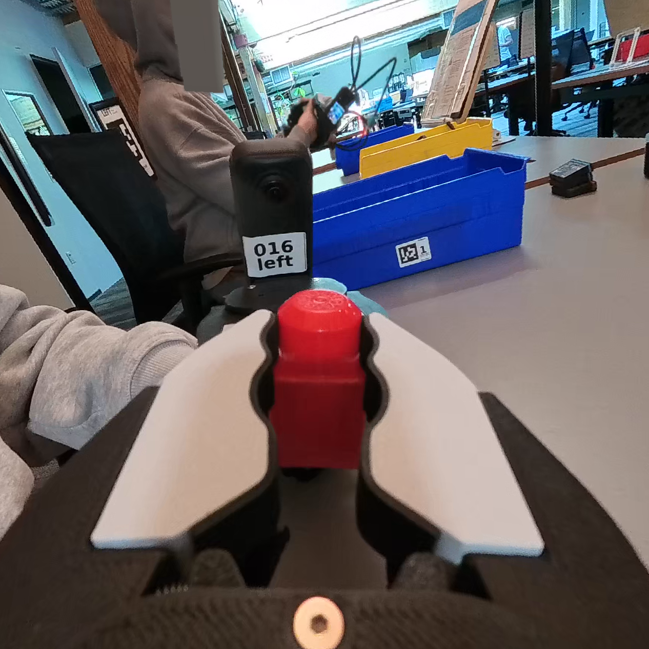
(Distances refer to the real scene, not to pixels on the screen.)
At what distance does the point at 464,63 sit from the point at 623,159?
59.0 centimetres

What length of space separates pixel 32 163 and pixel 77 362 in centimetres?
454.5

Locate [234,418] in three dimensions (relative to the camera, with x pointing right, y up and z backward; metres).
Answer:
(-0.019, -0.020, -0.085)

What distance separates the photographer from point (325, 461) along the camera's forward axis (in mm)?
136

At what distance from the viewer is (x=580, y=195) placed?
0.631 meters

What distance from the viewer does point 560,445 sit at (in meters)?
0.245

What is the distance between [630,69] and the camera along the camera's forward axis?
6.830ft

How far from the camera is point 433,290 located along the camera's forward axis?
47.7 cm

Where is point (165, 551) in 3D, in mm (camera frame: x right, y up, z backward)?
(-24, -35, -61)

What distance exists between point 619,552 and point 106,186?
1357mm

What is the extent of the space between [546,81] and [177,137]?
4.092 ft

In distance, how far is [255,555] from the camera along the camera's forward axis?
0.233 metres

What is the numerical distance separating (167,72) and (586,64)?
18.544 feet

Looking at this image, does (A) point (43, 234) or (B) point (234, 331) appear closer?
(B) point (234, 331)

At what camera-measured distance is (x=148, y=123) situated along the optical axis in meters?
1.035

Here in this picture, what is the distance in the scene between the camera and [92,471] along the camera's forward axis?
73mm

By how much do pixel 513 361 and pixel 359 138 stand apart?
133.7cm

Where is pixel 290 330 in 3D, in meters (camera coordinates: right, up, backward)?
(-0.010, -0.002, -0.124)

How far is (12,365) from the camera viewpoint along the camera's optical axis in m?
0.349
